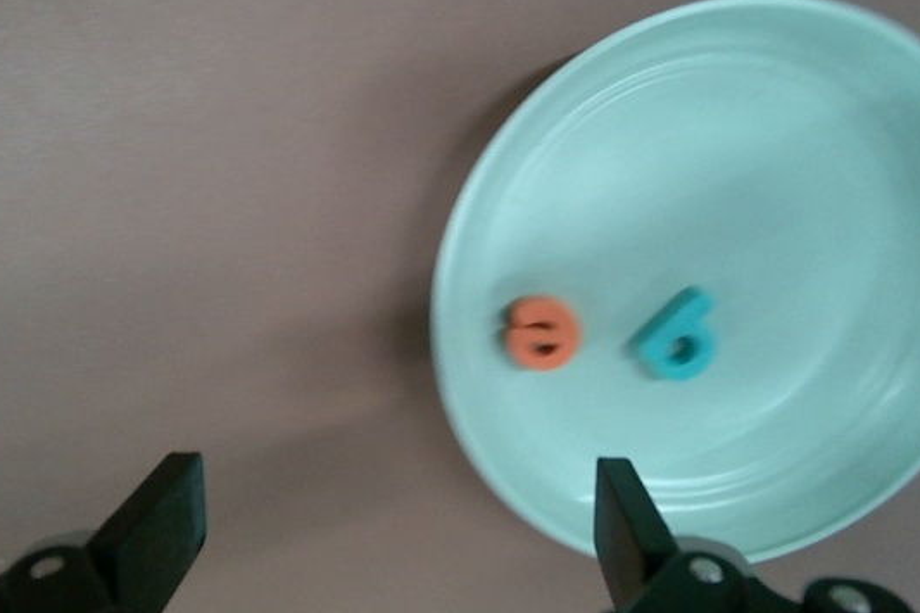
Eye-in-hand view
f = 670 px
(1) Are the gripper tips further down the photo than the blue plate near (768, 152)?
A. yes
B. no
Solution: A
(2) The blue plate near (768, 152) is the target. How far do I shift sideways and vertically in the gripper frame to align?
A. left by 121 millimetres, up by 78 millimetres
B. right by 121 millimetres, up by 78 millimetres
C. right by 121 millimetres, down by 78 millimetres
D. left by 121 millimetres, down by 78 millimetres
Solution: B
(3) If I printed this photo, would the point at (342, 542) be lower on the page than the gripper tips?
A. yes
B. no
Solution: A
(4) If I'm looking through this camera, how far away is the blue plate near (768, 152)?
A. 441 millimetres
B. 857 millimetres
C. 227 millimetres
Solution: C
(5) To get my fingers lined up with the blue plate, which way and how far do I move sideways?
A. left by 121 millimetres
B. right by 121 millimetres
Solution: B
